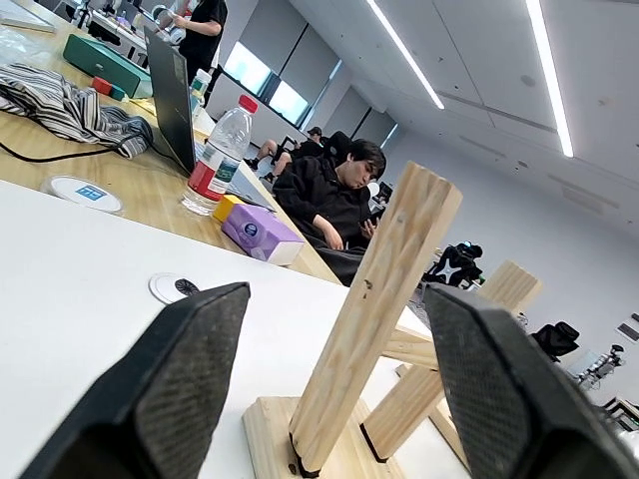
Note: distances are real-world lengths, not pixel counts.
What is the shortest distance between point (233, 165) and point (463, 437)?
1.875 feet

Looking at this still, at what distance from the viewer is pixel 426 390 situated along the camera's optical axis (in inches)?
10.70

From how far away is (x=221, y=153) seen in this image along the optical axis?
21.47 inches

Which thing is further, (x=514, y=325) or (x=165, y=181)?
(x=165, y=181)

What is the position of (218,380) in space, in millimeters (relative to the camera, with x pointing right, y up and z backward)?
(-28, -30, -77)

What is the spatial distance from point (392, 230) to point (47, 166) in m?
0.495

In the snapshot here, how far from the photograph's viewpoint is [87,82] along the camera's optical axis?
813 millimetres

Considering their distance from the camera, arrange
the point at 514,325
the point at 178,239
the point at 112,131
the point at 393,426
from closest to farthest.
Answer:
the point at 514,325 < the point at 393,426 < the point at 178,239 < the point at 112,131

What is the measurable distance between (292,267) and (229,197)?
190mm

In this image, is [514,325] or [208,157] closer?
[514,325]

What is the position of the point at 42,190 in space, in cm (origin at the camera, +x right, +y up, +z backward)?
(-33.9, 8.6, -35.6)

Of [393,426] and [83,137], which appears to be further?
[83,137]

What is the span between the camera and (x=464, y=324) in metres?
0.071

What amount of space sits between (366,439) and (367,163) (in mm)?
1318

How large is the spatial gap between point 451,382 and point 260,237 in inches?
20.00

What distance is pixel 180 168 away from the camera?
70.7 centimetres

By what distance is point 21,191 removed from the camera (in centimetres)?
31.5

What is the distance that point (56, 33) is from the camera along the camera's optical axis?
0.964 m

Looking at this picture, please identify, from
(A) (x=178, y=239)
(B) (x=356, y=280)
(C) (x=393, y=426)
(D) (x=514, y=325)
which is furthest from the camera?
(A) (x=178, y=239)

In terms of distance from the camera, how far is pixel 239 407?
263mm

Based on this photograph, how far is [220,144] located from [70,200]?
0.256 m

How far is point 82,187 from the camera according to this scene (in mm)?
402

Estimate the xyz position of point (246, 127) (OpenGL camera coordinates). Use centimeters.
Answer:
(-15.0, 24.5, -54.8)
